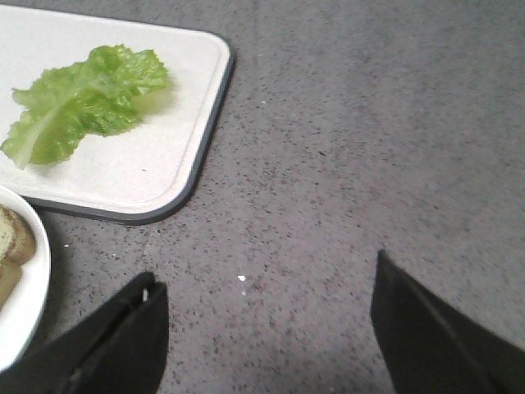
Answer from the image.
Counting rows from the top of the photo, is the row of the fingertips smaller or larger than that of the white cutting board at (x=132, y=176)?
larger
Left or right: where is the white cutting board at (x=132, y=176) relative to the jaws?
left
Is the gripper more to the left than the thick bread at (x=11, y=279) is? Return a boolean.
false
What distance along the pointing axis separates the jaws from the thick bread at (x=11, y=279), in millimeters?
approximately 126 millimeters
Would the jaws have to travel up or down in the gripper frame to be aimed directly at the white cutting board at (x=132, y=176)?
down
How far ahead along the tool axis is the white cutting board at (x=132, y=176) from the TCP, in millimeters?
approximately 206 millimeters
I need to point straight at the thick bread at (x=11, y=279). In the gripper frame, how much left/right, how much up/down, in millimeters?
left 164 millimeters, down 76 millimeters
